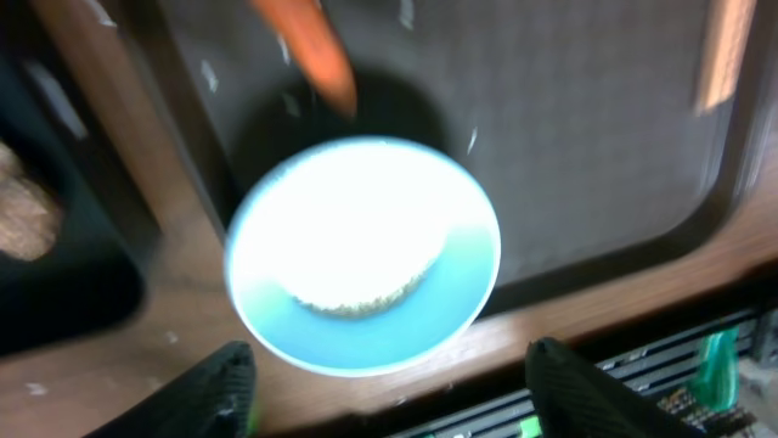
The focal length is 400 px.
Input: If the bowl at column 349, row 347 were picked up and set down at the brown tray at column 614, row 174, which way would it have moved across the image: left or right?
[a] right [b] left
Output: [a]
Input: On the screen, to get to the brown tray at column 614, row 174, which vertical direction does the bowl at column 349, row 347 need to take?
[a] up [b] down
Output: [a]
